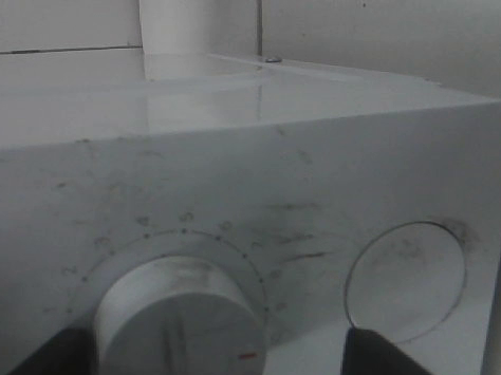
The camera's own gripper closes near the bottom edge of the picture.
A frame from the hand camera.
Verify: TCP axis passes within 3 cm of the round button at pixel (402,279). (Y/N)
N
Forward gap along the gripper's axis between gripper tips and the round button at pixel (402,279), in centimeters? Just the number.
2.2
